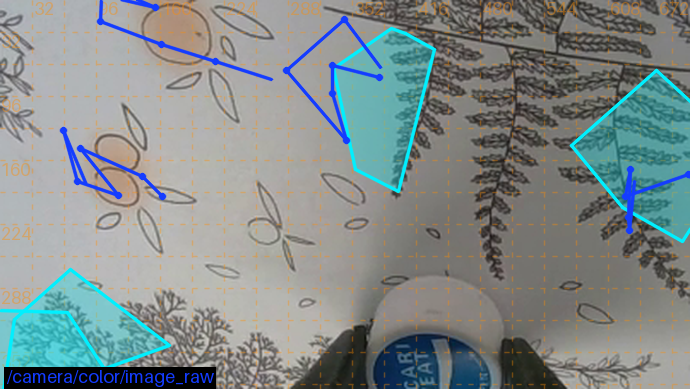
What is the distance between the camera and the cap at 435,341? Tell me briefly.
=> Approximately 13.0 centimeters.
